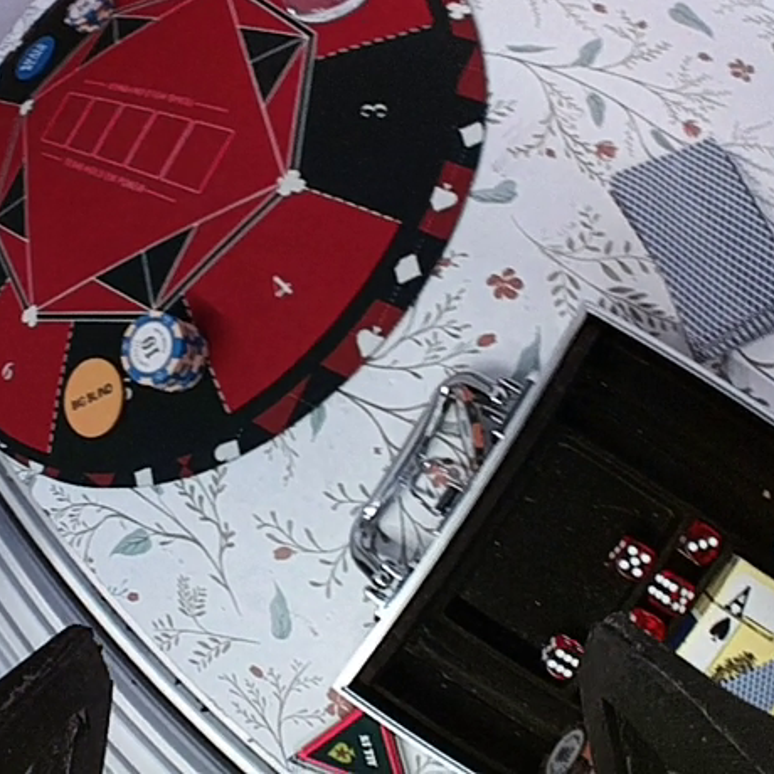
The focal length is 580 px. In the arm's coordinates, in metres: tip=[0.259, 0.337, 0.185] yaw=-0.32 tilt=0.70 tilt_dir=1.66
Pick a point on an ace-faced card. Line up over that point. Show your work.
Ace-faced card: pixel (742, 628)
Going straight down, the gripper lands at: (451, 554)
Error right in the image ≈ 0.128 m
Error up in the image ≈ -0.042 m
Image right, in the arm's axes = (cos(yaw), sin(yaw)) = (cos(-0.32), sin(-0.32)) = (0.949, -0.315)
Image up, in the arm's axes = (-sin(yaw), cos(yaw)) = (0.315, 0.949)
Move = error right · image right + error up · image up = 0.128 · (0.949, -0.315) + (-0.042) · (0.315, 0.949) = (0.108, -0.080) m
New position = tip + move = (0.259, 0.337) + (0.108, -0.080) = (0.367, 0.257) m
Distance to move = √(0.108² + (-0.080)²) = 0.134 m
Lined up already (within 0.02 m)? 0.134 ≥ 0.02, so no
